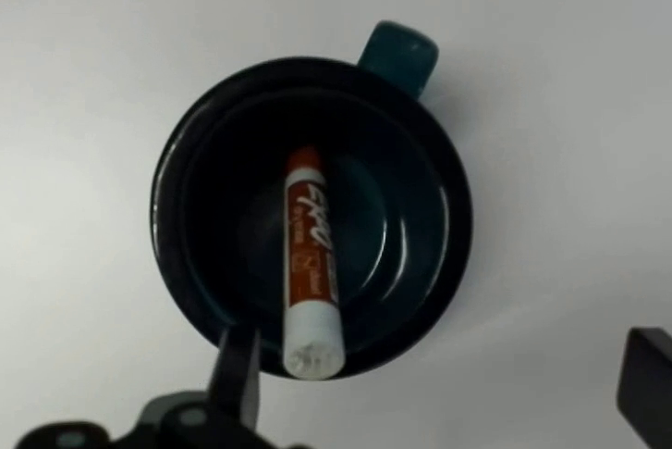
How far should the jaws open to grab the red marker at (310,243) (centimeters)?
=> About 1.5 cm across.
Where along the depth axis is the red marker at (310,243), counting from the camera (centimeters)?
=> It's about 20.9 cm away.
